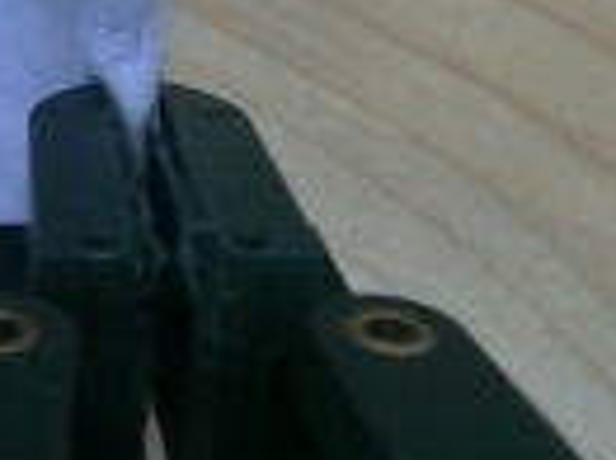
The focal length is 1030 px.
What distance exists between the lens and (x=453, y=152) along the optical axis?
0.433ft

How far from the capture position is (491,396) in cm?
7.0

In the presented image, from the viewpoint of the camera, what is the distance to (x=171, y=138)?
0.095 meters

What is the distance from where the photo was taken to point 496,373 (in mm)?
72

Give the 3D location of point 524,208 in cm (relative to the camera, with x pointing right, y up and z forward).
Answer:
(2.4, 0.3, 13.1)

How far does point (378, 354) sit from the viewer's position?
72mm

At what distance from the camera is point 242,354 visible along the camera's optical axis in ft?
0.255

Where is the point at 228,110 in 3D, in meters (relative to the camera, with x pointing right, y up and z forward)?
(-0.008, 0.011, 0.099)

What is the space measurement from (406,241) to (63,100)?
4.6 centimetres

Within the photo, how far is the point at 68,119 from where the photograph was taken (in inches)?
3.75

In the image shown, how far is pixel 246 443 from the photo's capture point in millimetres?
80

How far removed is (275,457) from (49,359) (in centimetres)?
2.1

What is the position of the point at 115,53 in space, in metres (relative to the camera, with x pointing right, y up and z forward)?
(-0.020, 0.019, 0.107)

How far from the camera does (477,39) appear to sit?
0.452 ft
